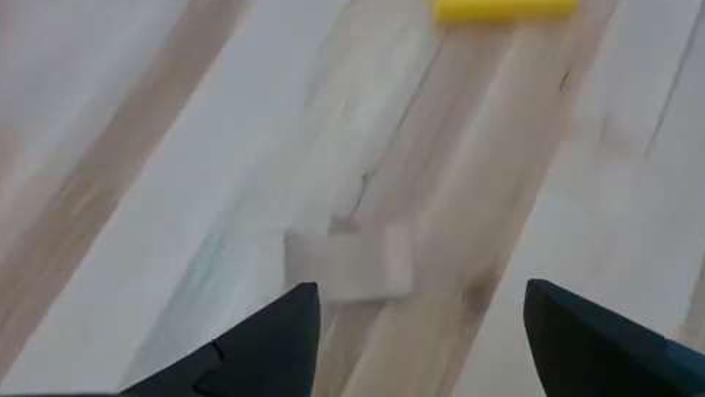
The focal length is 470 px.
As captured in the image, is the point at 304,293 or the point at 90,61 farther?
the point at 90,61

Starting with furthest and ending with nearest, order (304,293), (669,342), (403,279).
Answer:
(403,279) → (304,293) → (669,342)

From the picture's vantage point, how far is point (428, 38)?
25.2 cm

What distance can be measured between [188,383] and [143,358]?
16.5 centimetres

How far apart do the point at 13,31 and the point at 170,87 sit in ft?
0.281

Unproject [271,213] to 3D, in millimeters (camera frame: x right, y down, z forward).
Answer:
(-38, 7, 224)

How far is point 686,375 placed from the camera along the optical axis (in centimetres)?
5.9

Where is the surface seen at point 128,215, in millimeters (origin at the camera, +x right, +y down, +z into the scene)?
(-103, 8, 223)

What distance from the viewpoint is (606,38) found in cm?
25.4

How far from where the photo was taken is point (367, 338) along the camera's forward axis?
209 millimetres

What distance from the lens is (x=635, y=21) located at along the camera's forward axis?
0.257m

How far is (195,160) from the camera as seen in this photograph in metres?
0.231

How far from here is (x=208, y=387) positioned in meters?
0.061

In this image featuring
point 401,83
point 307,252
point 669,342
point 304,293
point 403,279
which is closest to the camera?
point 669,342

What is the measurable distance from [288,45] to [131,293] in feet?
0.467

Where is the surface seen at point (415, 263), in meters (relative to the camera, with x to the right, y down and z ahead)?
(0.029, 0.031, 0.218)

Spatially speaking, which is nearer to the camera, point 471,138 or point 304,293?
point 304,293

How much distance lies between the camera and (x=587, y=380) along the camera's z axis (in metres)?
0.076

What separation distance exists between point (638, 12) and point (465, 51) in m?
0.104

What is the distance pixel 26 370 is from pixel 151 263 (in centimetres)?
6.6

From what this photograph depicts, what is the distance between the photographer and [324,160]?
0.760 feet

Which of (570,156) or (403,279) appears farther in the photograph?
(570,156)

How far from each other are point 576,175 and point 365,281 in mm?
119
